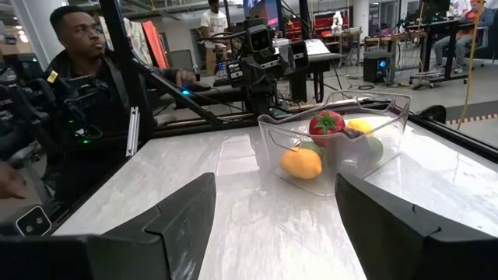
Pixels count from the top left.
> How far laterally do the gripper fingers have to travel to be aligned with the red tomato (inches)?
right 4.6
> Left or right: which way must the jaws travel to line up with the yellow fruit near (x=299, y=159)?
right
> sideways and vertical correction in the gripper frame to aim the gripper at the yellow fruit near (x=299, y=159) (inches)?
right 2.6 and down 4.5
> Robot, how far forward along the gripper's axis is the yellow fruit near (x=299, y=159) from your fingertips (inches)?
10.9
